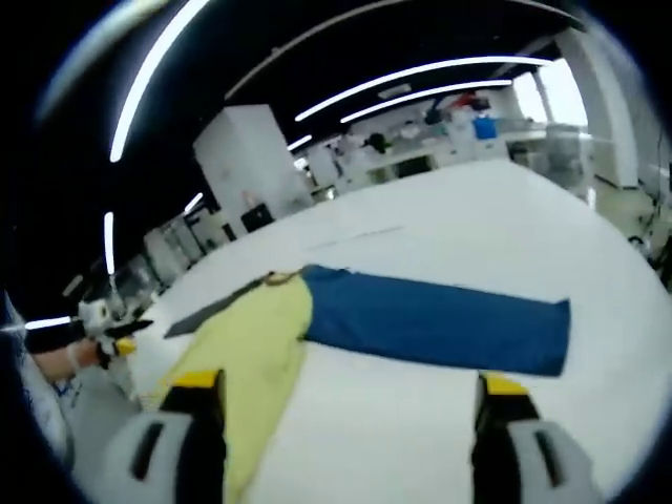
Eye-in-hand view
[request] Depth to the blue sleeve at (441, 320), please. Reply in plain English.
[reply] In camera coordinates, the blue sleeve at (441, 320) has a depth of 216 mm.
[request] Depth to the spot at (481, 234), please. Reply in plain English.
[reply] In camera coordinates, the spot at (481, 234) has a depth of 320 mm.
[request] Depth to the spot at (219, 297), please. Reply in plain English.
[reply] In camera coordinates, the spot at (219, 297) has a depth of 578 mm.
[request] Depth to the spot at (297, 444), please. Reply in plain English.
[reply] In camera coordinates, the spot at (297, 444) has a depth of 153 mm.
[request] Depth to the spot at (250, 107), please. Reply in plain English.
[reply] In camera coordinates, the spot at (250, 107) has a depth of 2411 mm.
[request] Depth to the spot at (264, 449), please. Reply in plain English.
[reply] In camera coordinates, the spot at (264, 449) has a depth of 153 mm.
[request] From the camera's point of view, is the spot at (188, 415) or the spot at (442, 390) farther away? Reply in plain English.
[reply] Of the spot at (442, 390) and the spot at (188, 415), the one with the larger depth is the spot at (442, 390).
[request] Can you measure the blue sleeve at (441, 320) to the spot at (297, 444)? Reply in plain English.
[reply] The segment joining the blue sleeve at (441, 320) and the spot at (297, 444) has a length of 192 mm.
